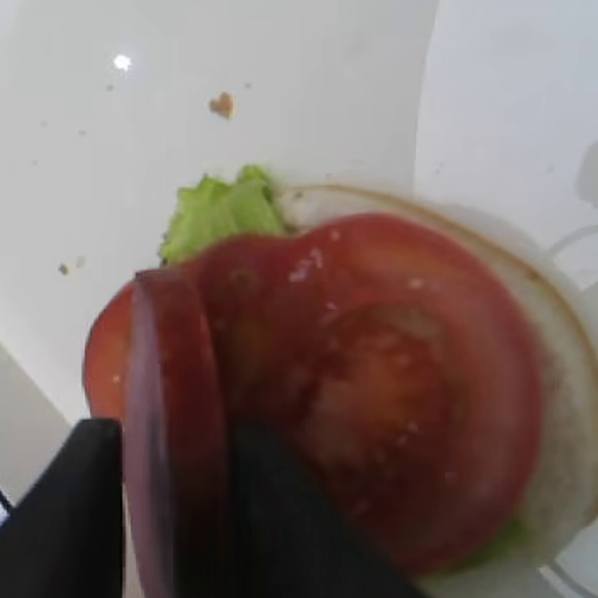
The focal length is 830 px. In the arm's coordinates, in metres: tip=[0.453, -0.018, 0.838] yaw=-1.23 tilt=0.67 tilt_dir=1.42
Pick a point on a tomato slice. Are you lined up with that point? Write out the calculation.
Tomato slice: at (367, 337)
Spot straight below the gripper: (289, 428)
Error right in the picture ~ 0.014 m
Error up in the picture ~ 0.017 m
Picture right, in the arm's axes = (cos(yaw), sin(yaw)) = (cos(-1.23), sin(-1.23)) = (0.334, -0.942)
Picture up, in the arm's axes = (-sin(yaw), cos(yaw)) = (0.942, 0.334)
Move = error right * picture right + error up * picture up = 0.014 * (0.334, -0.942) + 0.017 * (0.942, 0.334) = (0.021, -0.008) m
Target = tip + move = (0.453, -0.018) + (0.021, -0.008) = (0.474, -0.026) m
Length of the move = sqrt(0.021**2 + (-0.008)**2) = 0.022 m
Lined up (within 0.02 m)? 0.022 >= 0.02, so no
